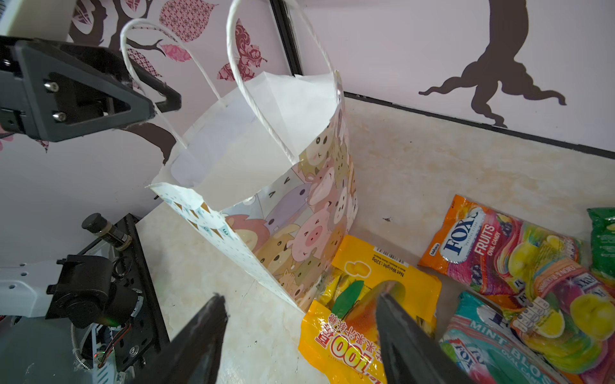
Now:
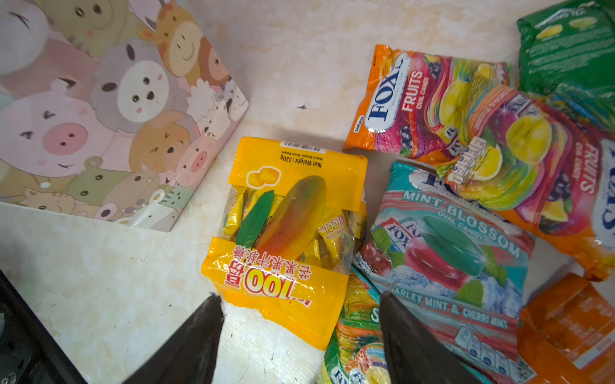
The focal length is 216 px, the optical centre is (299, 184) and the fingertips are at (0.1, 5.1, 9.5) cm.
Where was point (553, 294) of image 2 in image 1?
out of view
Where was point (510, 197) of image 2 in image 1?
[574, 362]
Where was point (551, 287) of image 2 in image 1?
out of view
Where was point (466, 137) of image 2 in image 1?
[532, 293]
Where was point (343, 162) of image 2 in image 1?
[421, 279]
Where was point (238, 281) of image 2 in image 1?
[326, 341]
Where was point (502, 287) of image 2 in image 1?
out of view
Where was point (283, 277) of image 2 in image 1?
[363, 353]
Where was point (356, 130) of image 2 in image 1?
[432, 253]
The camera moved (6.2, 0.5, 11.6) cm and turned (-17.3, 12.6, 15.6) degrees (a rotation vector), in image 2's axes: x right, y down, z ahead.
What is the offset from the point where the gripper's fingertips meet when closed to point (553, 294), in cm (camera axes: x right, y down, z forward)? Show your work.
Match in image 1: out of view, so can't triangulate
Estimated depth ≈ 18.3 cm
Right of the camera ≈ 21.6 cm
Down from the camera ≈ 8.7 cm
Offset = (right, down, depth) - fingertips = (21.6, 8.7, 18.3) - (0.1, 5.1, 9.5) = (21.5, 3.6, 8.8) cm
Between the fingers? no
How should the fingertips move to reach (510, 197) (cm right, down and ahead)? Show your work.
Match in image 1: (574, 362)
Lens distortion: small
Without the rotation = (574, 362) rotated by (17.3, -12.6, -15.6) degrees = (472, 202)
Shift in x = 472 - 510 = -38 px
Pixels from centre = 472 - 299 = 173 px
Depth = (focal length * move right - pixels from centre * move ahead) / shift = (216 * 6.2 - 173 * 11.6) / (-38) = (1339.2 - 2006.8) / (-38) = -667.6 / (-38) = 17.6 cm
Right of the camera = (x - centre x) * depth / focal length = (510 - 299) * 17.6 / 216 = 17.2 cm
Down from the camera = (y - centre y) * depth / focal length = (197 - 184) * 17.6 / 216 = 1.1 cm
Offset = (right, down, depth) - fingertips = (17.2, 1.1, 17.6) - (0.1, 5.1, 9.5) = (17.1, -4.0, 8.1) cm
Between the fingers? no
